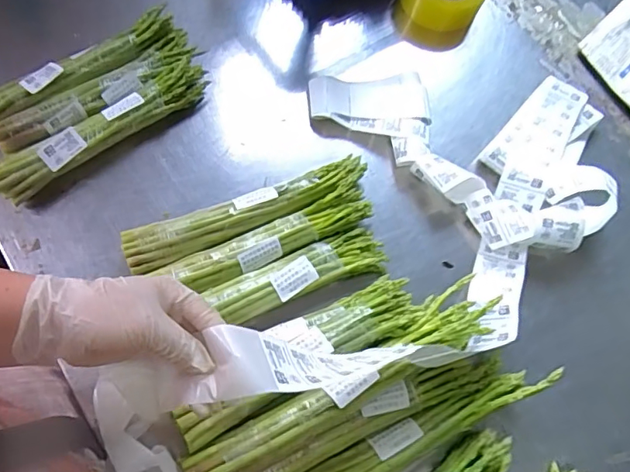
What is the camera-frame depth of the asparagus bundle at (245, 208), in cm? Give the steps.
Edge pixels: (124, 256), (363, 176)
Physical size across the line of sight ~ 28.9 cm
Apparent size = sqrt((363 - 124)**2 + (256 - 176)**2) = 252 px
Focal length ~ 510 px
Distance = focal length * physical size / apparent size = 510 * 28.9 / 252 = 58.5 cm
